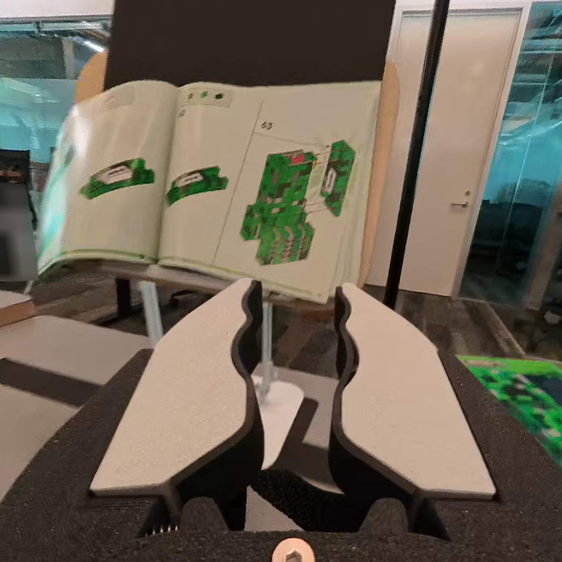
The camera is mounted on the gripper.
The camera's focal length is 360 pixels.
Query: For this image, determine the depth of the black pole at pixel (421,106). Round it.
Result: 1.3 meters.
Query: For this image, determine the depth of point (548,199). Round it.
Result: 3.2 meters.
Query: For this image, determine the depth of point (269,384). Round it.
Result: 0.4 meters.
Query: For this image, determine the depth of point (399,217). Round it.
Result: 1.4 meters.
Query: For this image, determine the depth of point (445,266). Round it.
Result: 3.5 meters.
